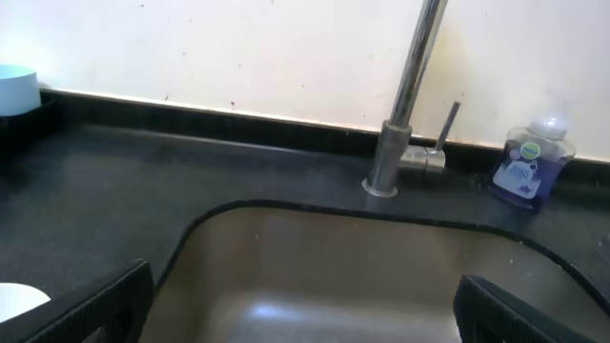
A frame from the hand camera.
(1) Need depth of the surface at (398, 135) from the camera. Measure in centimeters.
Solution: roughly 36.4 centimeters
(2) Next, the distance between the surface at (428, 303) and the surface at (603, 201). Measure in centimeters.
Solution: roughly 31.9 centimeters
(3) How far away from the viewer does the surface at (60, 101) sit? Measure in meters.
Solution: roughly 0.447 meters
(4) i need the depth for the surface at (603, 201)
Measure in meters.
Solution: roughly 0.474 meters
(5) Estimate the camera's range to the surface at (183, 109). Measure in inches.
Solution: roughly 17.9 inches
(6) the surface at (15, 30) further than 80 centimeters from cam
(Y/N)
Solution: N
